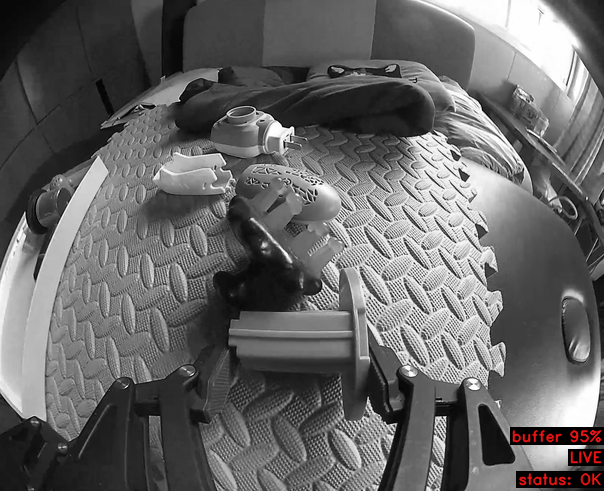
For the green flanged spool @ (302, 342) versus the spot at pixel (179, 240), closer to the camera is the green flanged spool @ (302, 342).
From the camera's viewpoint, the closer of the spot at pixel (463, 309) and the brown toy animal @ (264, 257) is the brown toy animal @ (264, 257).
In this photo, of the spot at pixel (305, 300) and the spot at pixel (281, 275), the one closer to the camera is the spot at pixel (281, 275).
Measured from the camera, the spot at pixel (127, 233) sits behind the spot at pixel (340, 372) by 0.068 meters.
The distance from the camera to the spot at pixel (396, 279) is 0.146 meters.
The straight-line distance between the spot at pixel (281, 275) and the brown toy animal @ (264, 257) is 0.010 meters.
